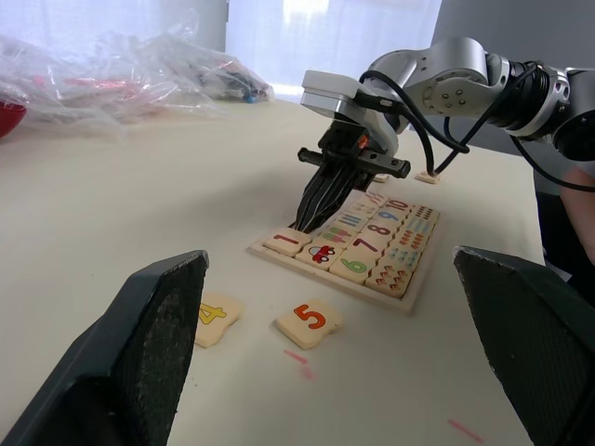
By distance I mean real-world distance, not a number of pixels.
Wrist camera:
dist point x=162, y=373 to point x=239, y=386 ... 128 millimeters
point x=22, y=85 → point x=148, y=247 length ... 351 millimeters
point x=162, y=373 depth estimate ... 69 millimeters
point x=239, y=386 or point x=22, y=85 in front ... Point x=239, y=386
